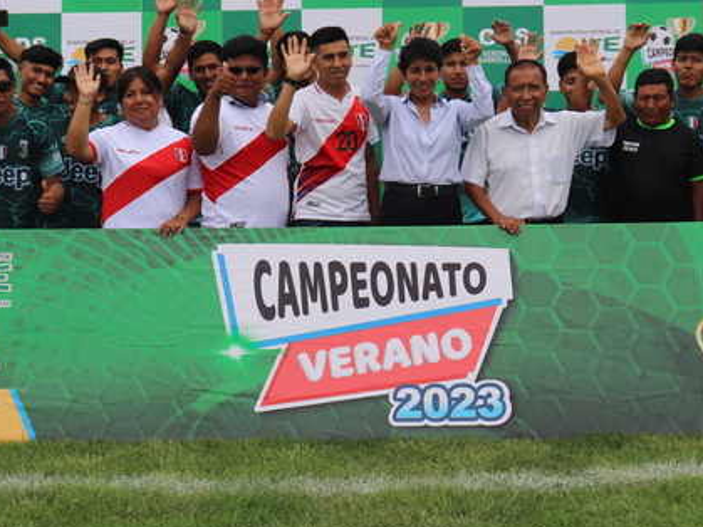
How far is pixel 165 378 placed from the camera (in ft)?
13.6

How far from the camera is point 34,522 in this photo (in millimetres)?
3245

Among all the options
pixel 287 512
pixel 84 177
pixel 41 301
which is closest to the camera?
pixel 287 512

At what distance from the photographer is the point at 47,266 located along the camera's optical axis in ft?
13.6

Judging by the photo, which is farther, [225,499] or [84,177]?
[84,177]

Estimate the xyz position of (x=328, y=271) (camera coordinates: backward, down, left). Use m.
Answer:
(-4.17, 0.03, 0.10)

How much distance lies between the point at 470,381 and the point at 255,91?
1760 mm

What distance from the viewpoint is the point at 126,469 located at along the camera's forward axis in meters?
3.77

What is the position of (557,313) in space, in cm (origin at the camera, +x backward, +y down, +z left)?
(-422, 21, -89)

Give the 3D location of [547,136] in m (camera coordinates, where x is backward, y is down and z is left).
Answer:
(-4.68, -0.61, -0.95)

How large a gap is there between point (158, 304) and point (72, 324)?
382 millimetres

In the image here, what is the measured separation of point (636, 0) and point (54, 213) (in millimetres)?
4550

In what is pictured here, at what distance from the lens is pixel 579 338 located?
423cm

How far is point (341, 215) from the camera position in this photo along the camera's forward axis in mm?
4766

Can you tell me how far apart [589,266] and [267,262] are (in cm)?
140

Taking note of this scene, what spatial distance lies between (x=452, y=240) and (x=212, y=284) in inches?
41.7

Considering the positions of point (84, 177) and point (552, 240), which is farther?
point (84, 177)

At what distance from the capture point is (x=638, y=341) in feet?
13.9

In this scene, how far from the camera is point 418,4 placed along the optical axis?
723 cm

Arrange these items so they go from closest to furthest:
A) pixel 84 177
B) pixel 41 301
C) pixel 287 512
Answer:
pixel 287 512 < pixel 41 301 < pixel 84 177

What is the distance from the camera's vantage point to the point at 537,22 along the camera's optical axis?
7.22 meters

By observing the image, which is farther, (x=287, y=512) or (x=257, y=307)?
(x=257, y=307)

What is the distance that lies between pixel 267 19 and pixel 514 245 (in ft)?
5.99
